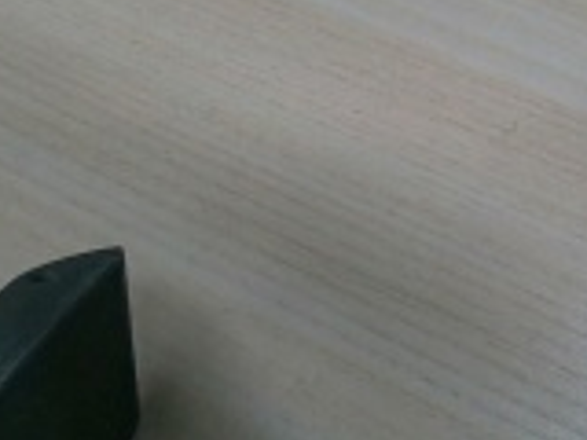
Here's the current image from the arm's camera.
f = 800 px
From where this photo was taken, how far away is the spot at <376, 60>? 0.176 meters.
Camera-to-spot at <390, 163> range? 0.162 meters.
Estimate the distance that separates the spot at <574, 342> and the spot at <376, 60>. 0.075 meters.
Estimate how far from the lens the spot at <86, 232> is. 0.164 meters.
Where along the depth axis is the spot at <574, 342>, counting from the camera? 0.139 meters.
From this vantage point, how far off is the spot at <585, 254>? 0.147 meters.
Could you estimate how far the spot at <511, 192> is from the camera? 0.156 meters.
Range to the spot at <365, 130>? 0.167 meters.
